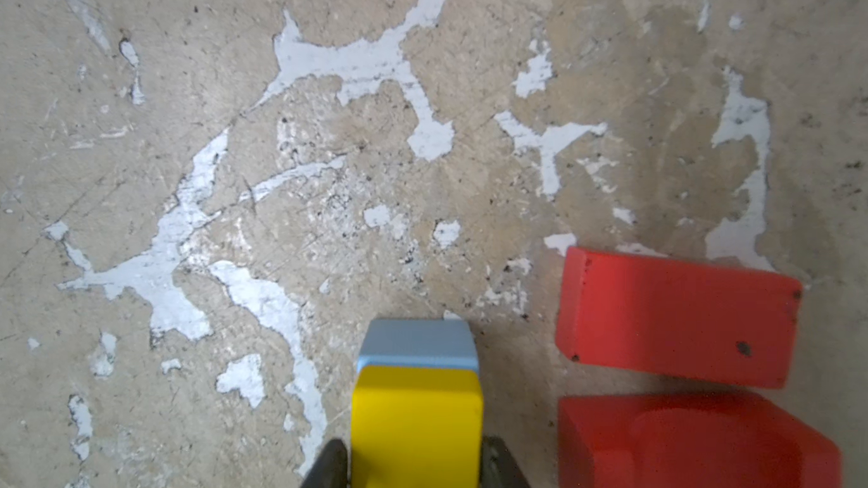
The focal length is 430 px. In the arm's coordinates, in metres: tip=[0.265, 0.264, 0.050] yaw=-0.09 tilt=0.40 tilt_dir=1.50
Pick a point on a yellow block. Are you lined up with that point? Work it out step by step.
Yellow block: at (418, 410)
Where the gripper would land: (406, 466)
Gap right in the image ≈ 0.003 m
Gap up in the image ≈ 0.014 m
Image right, in the arm's axes = (cos(yaw), sin(yaw)) = (cos(-0.09), sin(-0.09)) = (0.996, -0.090)
Image up, in the arm's axes = (-sin(yaw), cos(yaw)) = (0.090, 0.996)
Move = gap right × image right + gap up × image up = 0.003 × (0.996, -0.090) + 0.014 × (0.090, 0.996) = (0.004, 0.014) m
New position = tip + move = (0.265, 0.264) + (0.004, 0.014) = (0.269, 0.278) m
Length of the move = √(0.004² + 0.014²) = 0.015 m
Lined up (within 0.02 m)? 0.015 < 0.02, so yes
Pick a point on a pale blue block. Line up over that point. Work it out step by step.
Pale blue block: at (435, 344)
Where the gripper would land: (406, 466)
Gap right in the image ≈ 0.007 m
Gap up in the image ≈ 0.020 m
Image right, in the arm's axes = (cos(yaw), sin(yaw)) = (cos(-0.09), sin(-0.09)) = (0.996, -0.090)
Image up, in the arm's axes = (-sin(yaw), cos(yaw)) = (0.090, 0.996)
Move = gap right × image right + gap up × image up = 0.007 × (0.996, -0.090) + 0.020 × (0.090, 0.996) = (0.009, 0.019) m
New position = tip + move = (0.265, 0.264) + (0.009, 0.019) = (0.274, 0.283) m
Length of the move = √(0.009² + 0.019²) = 0.021 m
Lined up before the move (within 0.02 m)? 0.021 ≥ 0.02, so no
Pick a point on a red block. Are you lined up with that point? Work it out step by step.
Red block: at (650, 315)
Where the gripper would land: (406, 466)
Gap right in the image ≈ 0.066 m
Gap up in the image ≈ 0.025 m
Image right, in the arm's axes = (cos(yaw), sin(yaw)) = (cos(-0.09), sin(-0.09)) = (0.996, -0.090)
Image up, in the arm's axes = (-sin(yaw), cos(yaw)) = (0.090, 0.996)
Move = gap right × image right + gap up × image up = 0.066 × (0.996, -0.090) + 0.025 × (0.090, 0.996) = (0.068, 0.019) m
New position = tip + move = (0.265, 0.264) + (0.068, 0.019) = (0.333, 0.283) m
Length of the move = √(0.068² + 0.019²) = 0.071 m
Lined up (within 0.02 m)? 0.071 ≥ 0.02, so no
